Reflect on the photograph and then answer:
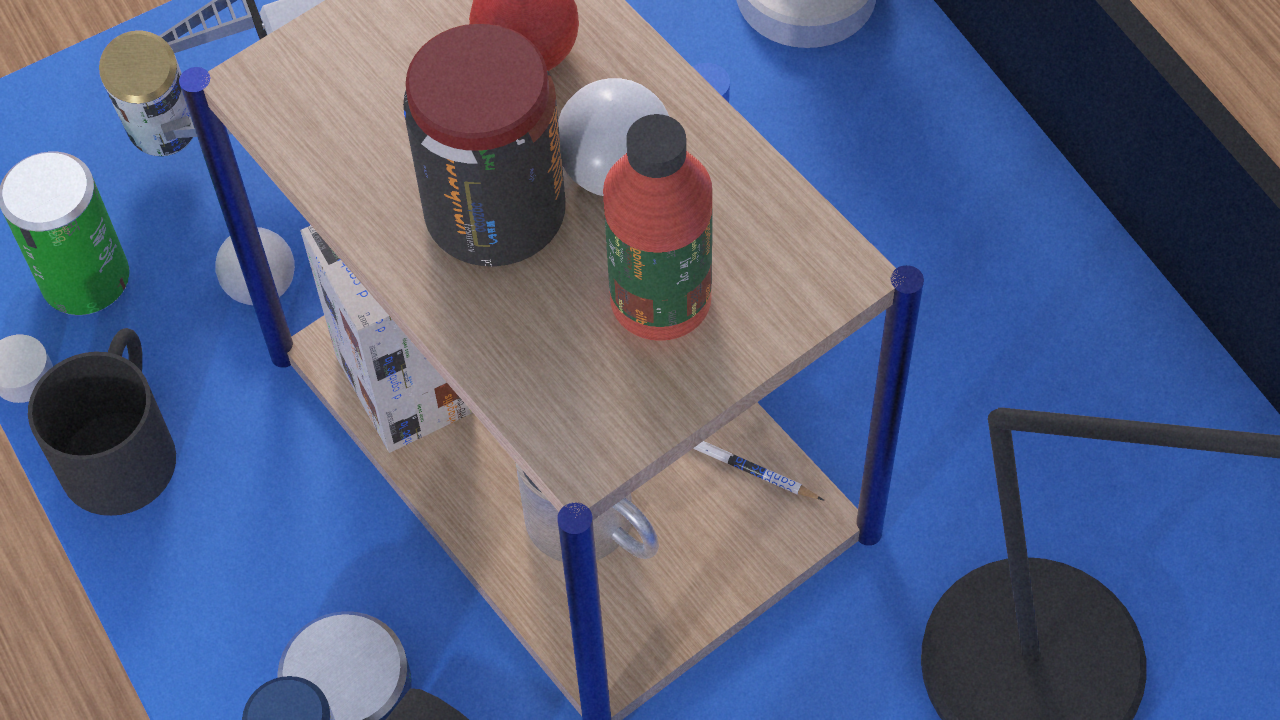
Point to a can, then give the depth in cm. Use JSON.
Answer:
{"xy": [350, 664], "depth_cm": 147.7}

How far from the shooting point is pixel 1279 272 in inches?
59.09

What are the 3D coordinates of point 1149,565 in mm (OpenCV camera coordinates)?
(347, 140, 1537)

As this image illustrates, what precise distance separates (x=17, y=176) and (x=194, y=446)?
0.224 m

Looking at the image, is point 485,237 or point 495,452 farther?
point 495,452

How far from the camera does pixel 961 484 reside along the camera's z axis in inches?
61.81

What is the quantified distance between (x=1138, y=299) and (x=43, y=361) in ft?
2.589

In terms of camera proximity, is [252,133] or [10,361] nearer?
[252,133]

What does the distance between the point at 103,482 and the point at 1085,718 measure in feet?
2.205

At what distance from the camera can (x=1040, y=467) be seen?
5.168ft

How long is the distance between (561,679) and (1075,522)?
371 mm

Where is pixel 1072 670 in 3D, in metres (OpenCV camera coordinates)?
(0.284, 0.204, 1.481)

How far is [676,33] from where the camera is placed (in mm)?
1770

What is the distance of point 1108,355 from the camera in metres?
1.618

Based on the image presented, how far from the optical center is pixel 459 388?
1.242 metres

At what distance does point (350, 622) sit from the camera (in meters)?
1.491

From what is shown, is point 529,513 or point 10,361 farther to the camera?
point 10,361

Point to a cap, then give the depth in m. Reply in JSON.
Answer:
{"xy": [21, 366], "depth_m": 1.608}

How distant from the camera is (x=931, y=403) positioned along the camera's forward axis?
5.256 feet
